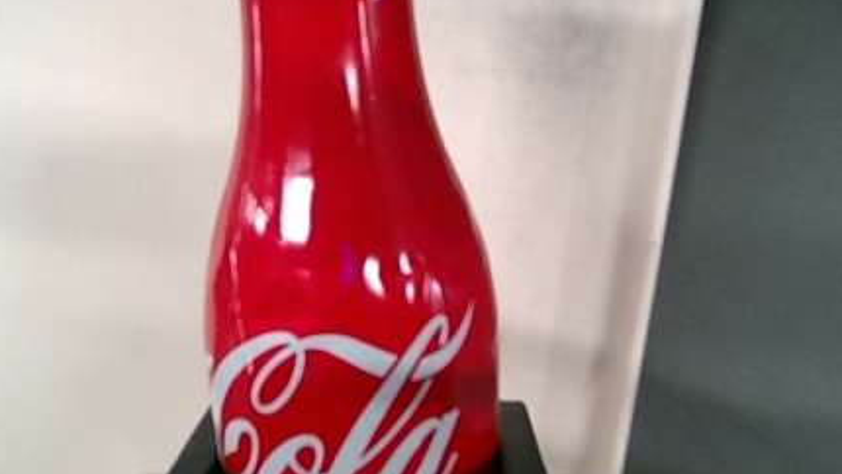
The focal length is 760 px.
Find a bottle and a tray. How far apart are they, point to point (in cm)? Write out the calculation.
Bottle: pixel (351, 316), depth: about 10.1 cm
Tray: pixel (8, 42), depth: about 25.2 cm
Difference in the image plane: about 14.2 cm
Depth difference = 25.2 - 10.1 = 15.1 cm
Total distance = sqrt(difference in the image plane^2 + depth difference^2) = sqrt(14.2^2 + 15.1^2) = 20.7 cm
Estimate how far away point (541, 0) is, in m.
0.220
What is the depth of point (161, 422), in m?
0.253
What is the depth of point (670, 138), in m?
0.214
